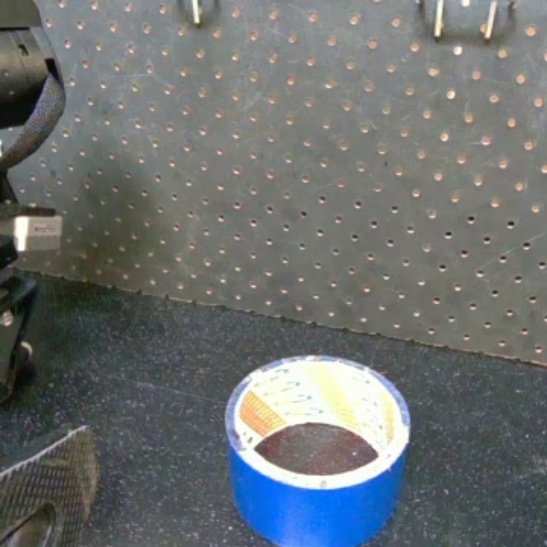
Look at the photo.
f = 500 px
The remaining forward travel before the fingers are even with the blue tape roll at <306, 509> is 72 millimeters.
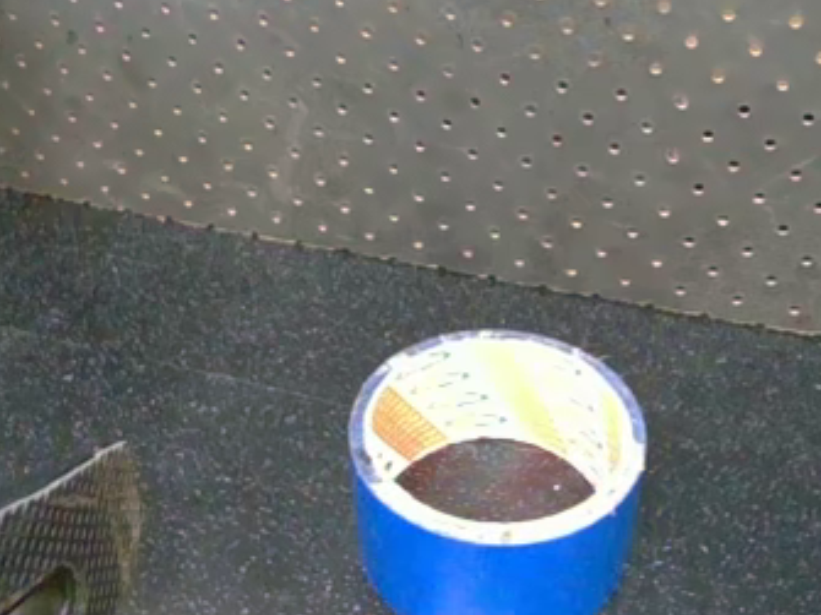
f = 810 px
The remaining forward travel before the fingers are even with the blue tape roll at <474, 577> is 72 millimeters.
